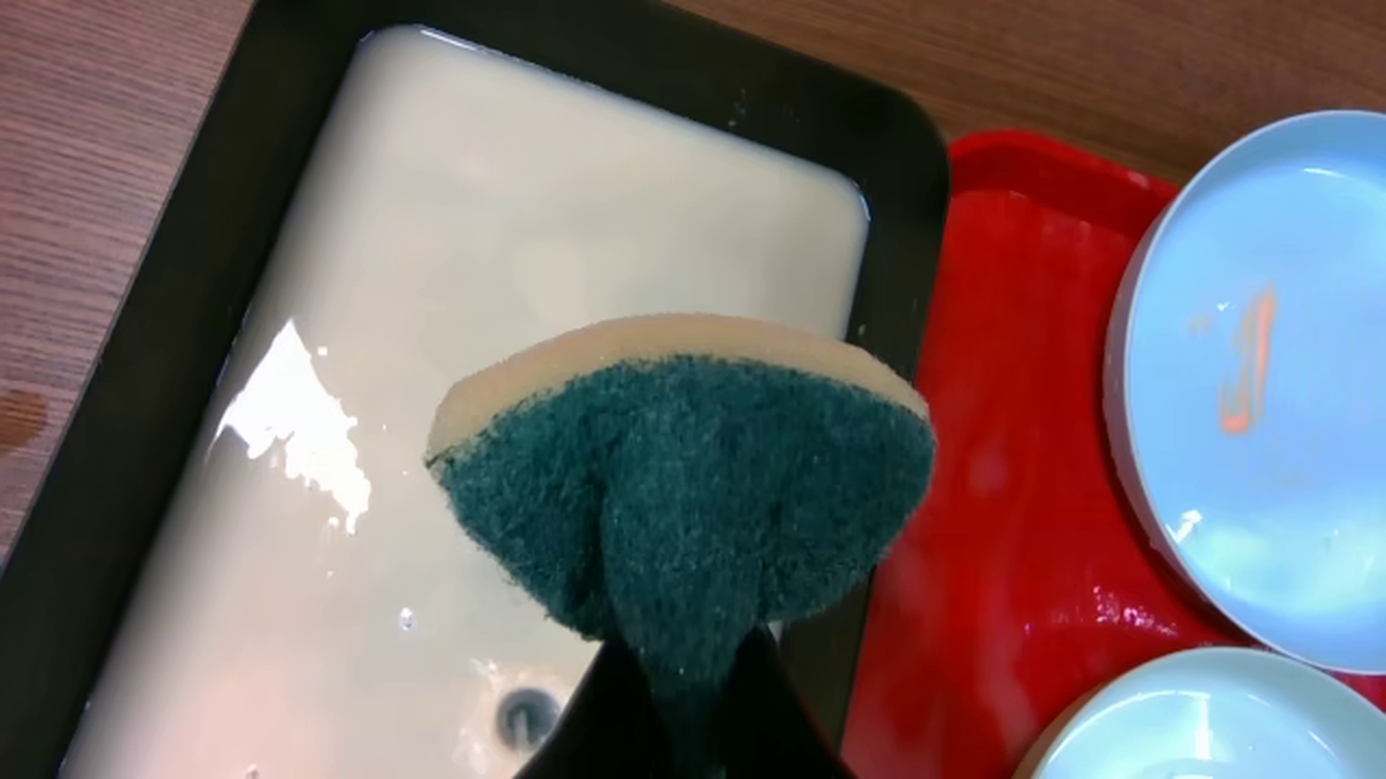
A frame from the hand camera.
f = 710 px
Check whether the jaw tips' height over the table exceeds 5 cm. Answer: Yes
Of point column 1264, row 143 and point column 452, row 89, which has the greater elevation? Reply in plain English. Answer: Point column 1264, row 143 is higher.
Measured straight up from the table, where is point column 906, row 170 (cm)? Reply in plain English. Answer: It's 2.4 cm up.
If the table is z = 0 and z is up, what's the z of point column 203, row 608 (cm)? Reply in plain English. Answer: Its height is 0.0 cm.
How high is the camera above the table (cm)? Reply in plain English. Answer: The camera is at 20.8 cm.
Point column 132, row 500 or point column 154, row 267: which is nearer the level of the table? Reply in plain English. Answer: It's point column 132, row 500.
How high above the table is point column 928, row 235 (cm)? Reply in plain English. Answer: Its height is 3.1 cm.
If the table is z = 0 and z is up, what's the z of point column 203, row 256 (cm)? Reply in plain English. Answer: It's 2.6 cm up.
